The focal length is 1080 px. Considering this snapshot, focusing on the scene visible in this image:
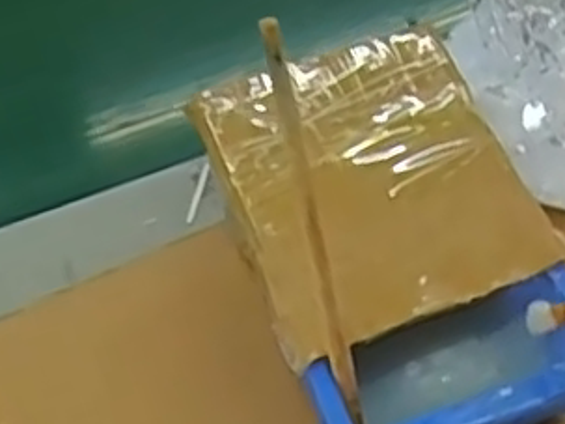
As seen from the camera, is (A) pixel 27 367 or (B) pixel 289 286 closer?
(B) pixel 289 286

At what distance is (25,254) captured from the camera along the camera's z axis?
0.433m

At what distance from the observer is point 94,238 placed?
43.6 centimetres

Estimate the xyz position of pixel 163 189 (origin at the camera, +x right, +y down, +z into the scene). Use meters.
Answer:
(-0.049, -0.009, 0.446)

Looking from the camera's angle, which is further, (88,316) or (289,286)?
(88,316)

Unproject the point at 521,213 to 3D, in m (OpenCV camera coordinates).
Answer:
(0.082, 0.001, 0.368)

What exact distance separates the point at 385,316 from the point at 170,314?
10.3cm

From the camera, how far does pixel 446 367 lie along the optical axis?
37.5 centimetres

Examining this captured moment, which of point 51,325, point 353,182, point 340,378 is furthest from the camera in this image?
point 51,325

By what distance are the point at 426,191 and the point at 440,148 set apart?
1.9 centimetres

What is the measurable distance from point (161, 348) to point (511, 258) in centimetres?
13.6

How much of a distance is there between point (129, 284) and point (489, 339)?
0.461 ft

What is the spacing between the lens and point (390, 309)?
34.7cm

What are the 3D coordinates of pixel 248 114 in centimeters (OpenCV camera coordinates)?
(-1.2, -3.5, 39.0)

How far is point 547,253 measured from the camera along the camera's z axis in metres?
0.360

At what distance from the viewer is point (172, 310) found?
1.366 ft

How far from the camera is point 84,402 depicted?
0.392 metres

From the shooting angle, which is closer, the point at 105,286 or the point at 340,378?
the point at 340,378

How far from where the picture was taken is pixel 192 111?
0.393 metres

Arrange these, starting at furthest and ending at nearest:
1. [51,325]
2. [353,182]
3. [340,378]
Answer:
[51,325] > [353,182] > [340,378]

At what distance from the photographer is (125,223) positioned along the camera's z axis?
439 millimetres

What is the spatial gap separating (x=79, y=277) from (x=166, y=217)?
4.2 centimetres

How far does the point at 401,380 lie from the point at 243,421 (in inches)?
2.38
